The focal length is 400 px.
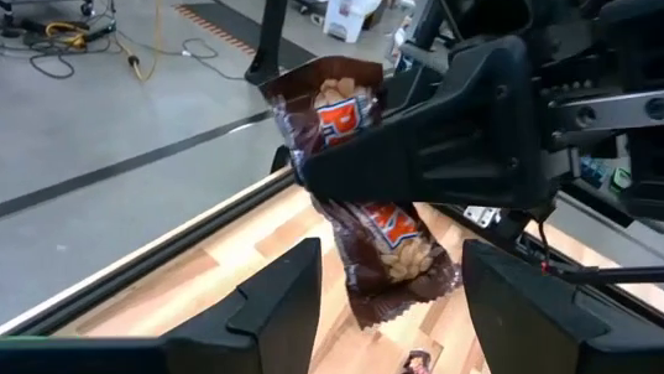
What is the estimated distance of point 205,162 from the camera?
207.2 centimetres

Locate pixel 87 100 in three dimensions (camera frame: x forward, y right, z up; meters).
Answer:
(2.222, -1.313, 0.463)

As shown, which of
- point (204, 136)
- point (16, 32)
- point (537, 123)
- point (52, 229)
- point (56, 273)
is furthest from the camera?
point (16, 32)

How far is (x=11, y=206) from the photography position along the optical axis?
62.52 inches

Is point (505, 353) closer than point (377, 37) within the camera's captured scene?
Yes

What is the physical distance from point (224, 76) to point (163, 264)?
2511mm

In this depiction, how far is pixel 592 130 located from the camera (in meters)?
0.121

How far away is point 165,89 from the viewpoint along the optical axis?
8.237ft

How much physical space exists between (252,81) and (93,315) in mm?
2577

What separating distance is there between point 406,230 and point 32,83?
2.683 m

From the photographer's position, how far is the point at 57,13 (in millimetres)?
2786

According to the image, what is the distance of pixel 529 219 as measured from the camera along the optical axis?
0.733m

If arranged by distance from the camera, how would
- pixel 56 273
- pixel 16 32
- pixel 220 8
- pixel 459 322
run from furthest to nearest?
pixel 220 8
pixel 16 32
pixel 56 273
pixel 459 322

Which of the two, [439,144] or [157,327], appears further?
[157,327]

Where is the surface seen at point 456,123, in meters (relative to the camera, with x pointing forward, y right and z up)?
(0.136, 0.043, 0.022)

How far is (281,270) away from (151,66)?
9.675 feet

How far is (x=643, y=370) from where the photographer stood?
0.151 feet

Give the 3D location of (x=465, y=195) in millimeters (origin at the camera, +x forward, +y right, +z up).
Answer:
(137, 47, -3)

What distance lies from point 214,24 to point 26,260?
8.704 ft

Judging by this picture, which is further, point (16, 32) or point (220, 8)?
point (220, 8)

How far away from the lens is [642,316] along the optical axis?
26.82 inches

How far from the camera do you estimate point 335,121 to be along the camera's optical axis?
13.4 centimetres

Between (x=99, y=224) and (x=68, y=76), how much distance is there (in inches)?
48.26
